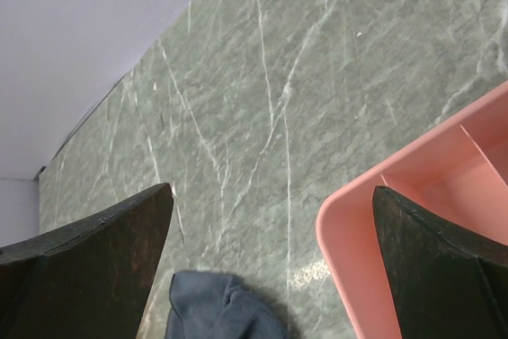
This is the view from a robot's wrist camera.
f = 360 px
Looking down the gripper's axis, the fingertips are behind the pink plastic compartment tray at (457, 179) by 8.2 centimetres.
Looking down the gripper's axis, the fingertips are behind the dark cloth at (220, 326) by 1.1 centimetres.
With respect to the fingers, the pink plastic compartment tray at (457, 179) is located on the right.
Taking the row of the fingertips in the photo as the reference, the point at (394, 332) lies below it.
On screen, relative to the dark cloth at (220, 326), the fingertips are higher.
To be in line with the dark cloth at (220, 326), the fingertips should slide 5.9 centimetres to the left.
